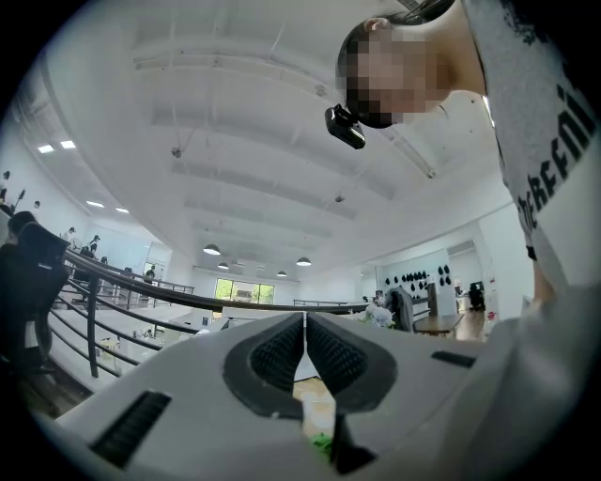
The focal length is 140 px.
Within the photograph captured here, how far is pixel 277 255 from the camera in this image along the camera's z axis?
6.506 metres

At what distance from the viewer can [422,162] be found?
198.2cm

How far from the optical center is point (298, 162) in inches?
110.09

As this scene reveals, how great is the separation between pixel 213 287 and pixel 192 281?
100.8 centimetres

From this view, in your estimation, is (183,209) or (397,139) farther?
(183,209)

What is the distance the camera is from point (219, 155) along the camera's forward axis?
256.8 centimetres

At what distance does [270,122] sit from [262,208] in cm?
251.8

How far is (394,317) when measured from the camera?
95.5 centimetres

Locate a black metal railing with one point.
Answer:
[91,319]

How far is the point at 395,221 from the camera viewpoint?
3.258 metres

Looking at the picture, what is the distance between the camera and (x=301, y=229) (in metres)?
5.019

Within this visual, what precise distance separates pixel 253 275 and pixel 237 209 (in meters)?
3.422

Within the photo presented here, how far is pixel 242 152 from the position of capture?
2572 mm

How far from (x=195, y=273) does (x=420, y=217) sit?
8295 mm

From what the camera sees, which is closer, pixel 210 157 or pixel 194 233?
pixel 210 157

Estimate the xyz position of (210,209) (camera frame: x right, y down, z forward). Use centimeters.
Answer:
(-299.5, -99.6, 418.6)

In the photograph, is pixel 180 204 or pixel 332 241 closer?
pixel 180 204

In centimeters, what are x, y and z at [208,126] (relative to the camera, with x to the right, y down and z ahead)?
(-171.0, -209.6, 189.6)
